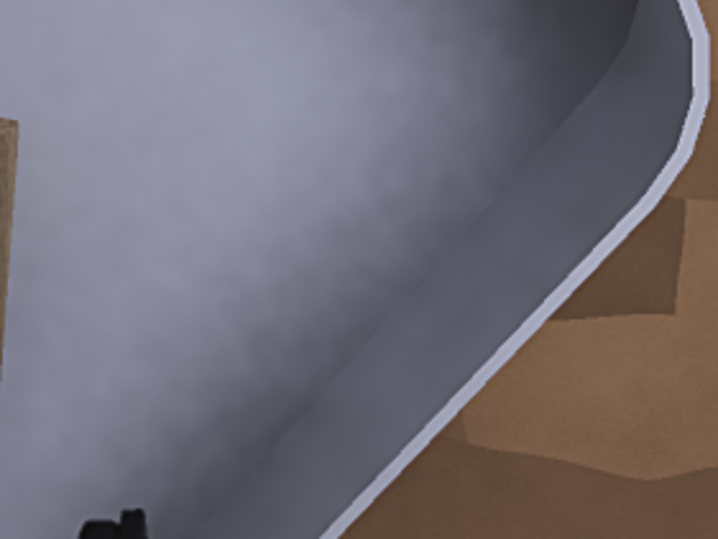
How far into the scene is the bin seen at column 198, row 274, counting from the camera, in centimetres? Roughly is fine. Approximately 32 cm.
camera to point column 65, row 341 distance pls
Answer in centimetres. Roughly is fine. About 33 cm.
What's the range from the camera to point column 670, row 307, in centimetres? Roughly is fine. About 32 cm.
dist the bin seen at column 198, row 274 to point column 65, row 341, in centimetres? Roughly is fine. Straight line: 4 cm.
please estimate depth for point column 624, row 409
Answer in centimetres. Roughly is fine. That's 33 cm.
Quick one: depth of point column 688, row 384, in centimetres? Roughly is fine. The camera is 33 cm from point column 688, row 384.
